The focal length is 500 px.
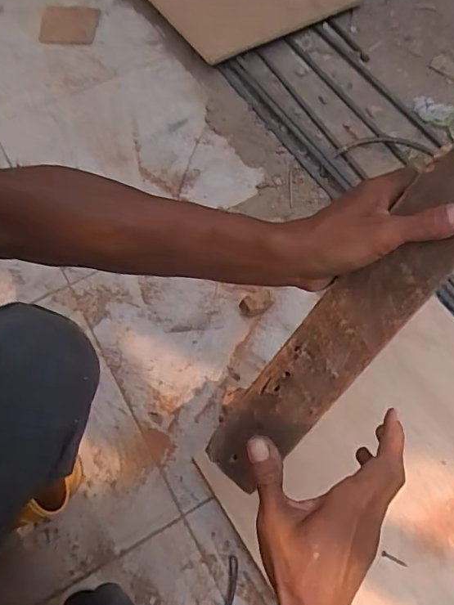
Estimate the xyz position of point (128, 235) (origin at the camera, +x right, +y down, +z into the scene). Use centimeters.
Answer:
(-7.2, -4.9, 37.4)

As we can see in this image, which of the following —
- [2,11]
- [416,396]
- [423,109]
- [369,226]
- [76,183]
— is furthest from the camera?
[2,11]

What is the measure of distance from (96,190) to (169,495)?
0.464 m

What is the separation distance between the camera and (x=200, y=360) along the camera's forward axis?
2.538 ft

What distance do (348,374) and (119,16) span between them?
3.673 ft

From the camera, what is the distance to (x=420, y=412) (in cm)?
65.9

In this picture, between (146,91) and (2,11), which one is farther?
(2,11)

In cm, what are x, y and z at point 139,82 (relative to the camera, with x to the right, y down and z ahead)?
(-18.2, -45.9, 105.7)

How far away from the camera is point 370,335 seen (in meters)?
0.382

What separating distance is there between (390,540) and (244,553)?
18.7cm

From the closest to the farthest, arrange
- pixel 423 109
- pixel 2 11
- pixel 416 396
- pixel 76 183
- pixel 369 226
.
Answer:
pixel 369 226
pixel 76 183
pixel 416 396
pixel 423 109
pixel 2 11

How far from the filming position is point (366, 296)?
1.243 feet

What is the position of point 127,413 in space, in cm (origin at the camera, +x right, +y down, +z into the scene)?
(-14.5, 16.1, 73.6)

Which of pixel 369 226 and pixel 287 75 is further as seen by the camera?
pixel 287 75

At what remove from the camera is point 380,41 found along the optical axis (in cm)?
109.1

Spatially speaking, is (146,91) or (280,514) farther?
(146,91)

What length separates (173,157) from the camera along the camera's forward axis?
95.2 cm

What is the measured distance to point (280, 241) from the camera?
0.351 m

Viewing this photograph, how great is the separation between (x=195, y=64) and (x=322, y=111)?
28.1 centimetres

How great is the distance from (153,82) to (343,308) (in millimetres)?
837

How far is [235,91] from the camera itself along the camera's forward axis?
1038 millimetres

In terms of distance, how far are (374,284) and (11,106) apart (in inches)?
37.24

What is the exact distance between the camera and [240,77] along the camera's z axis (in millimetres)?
1047
